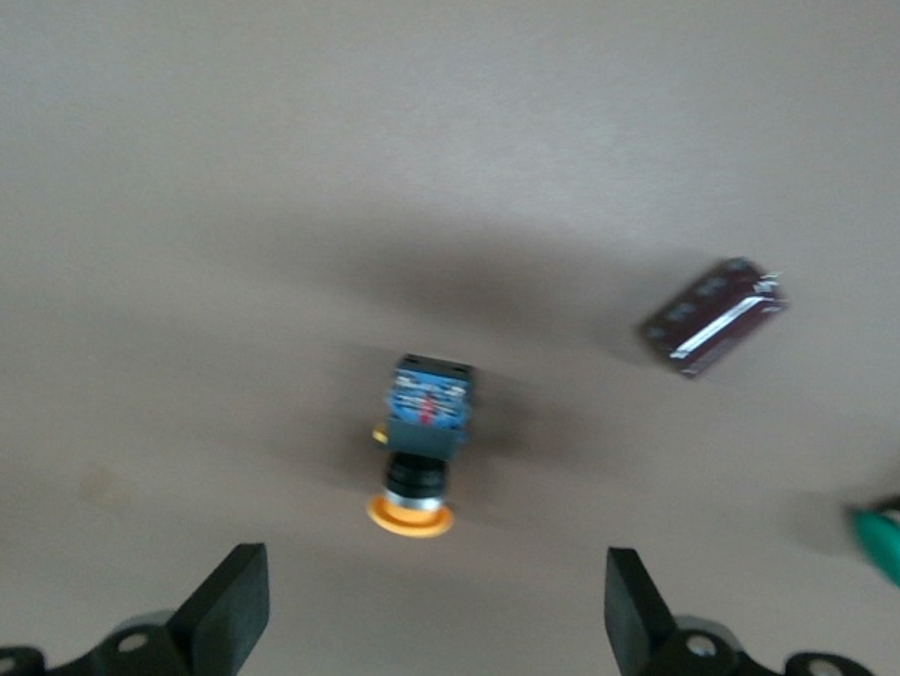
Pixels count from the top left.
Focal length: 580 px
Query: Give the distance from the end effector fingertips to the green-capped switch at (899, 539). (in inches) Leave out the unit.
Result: 8.8
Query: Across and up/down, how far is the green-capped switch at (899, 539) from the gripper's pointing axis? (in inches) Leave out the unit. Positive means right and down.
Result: [8.0, 1.5]
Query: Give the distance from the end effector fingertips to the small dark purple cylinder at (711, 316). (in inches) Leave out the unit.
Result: 6.0
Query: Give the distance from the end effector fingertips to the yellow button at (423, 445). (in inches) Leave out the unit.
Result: 3.7
